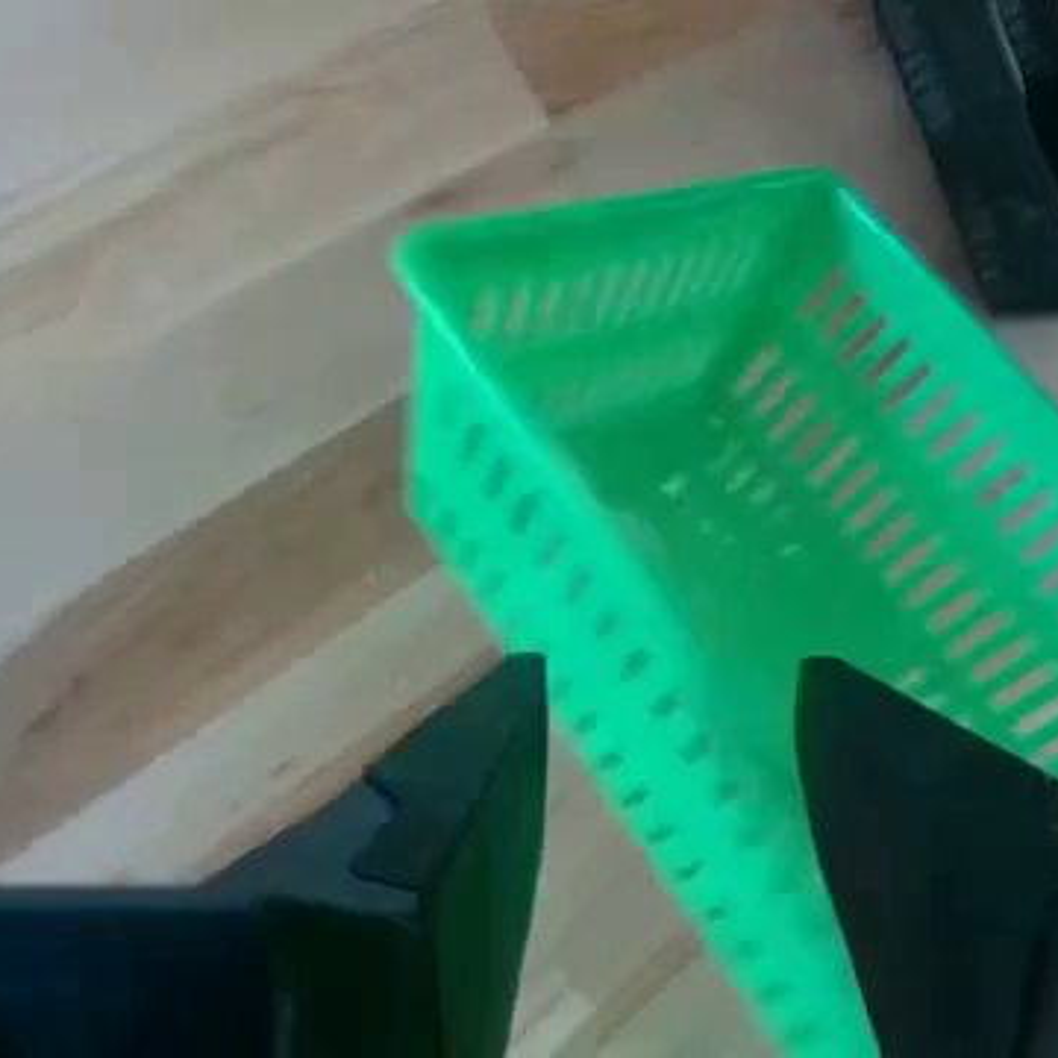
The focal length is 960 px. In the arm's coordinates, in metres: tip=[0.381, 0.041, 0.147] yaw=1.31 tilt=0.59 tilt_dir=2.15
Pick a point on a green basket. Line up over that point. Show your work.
Green basket: pixel (750, 474)
Going straight down, the gripper lands at: (400, 654)
Gap right in the picture ~ 0.082 m
Gap up in the picture ~ 0.047 m
Picture right, in the arm's axes = (cos(yaw), sin(yaw)) = (cos(1.31), sin(1.31)) = (0.258, 0.966)
Picture up, in the arm's axes = (-sin(yaw), cos(yaw)) = (-0.966, 0.258)
Move = gap right * picture right + gap up * picture up = 0.082 * (0.258, 0.966) + 0.047 * (-0.966, 0.258) = (-0.024, 0.091) m
Target = tip + move = (0.381, 0.041) + (-0.024, 0.091) = (0.357, 0.132) m
Distance to move = sqrt((-0.024)**2 + 0.091**2) = 0.094 m
Lined up before the move (within 0.02 m)? 0.094 >= 0.02, so no
